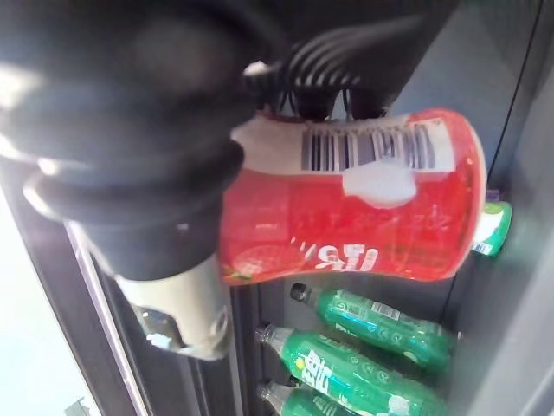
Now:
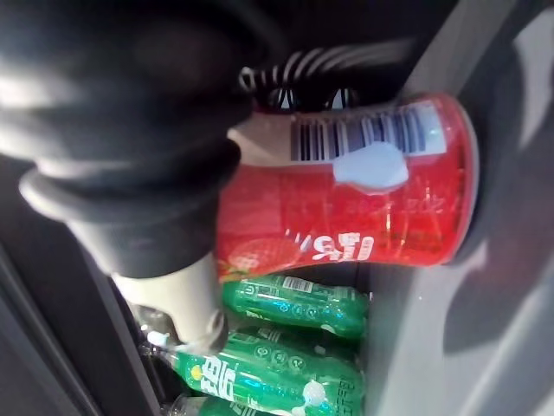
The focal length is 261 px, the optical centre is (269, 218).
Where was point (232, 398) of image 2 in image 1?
[326, 391]
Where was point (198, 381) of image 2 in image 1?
[300, 370]
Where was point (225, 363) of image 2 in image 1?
[323, 362]
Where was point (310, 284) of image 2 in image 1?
[397, 313]
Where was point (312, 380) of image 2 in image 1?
[397, 395]
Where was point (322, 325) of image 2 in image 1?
[405, 352]
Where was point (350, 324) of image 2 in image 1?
[433, 357]
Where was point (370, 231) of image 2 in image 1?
moved
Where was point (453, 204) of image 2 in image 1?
moved
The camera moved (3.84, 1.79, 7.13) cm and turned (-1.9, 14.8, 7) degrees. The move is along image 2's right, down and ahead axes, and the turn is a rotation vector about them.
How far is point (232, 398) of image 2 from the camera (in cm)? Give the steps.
In image 1: (326, 391)
Lens distortion: small
Without the rotation = (326, 391) rotated by (1.9, -14.8, -7) degrees = (276, 370)
Shift in x = 276 - 232 = 44 px
Pixels from centre = 276 - 269 = 7 px
Depth = (focal length · move right - pixels from centre · move ahead) / shift = (261 · 3.84 - 7 · 7.13) / 44 = (1002.24 - 49.91) / 44 = 952.33 / 44 = 21.6 cm
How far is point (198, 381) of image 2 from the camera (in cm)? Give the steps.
In image 1: (300, 370)
Lens distortion: small
Without the rotation = (300, 370) rotated by (1.9, -14.8, -7) degrees = (250, 357)
Shift in x = 250 - 198 = 52 px
Pixels from centre = 250 - 269 = -19 px
Depth = (focal length · move right - pixels from centre · move ahead) / shift = (261 · 3.84 - (-19) · 7.13) / 52 = (1002.24 - (-135.47)) / 52 = 1137.71 / 52 = 21.9 cm
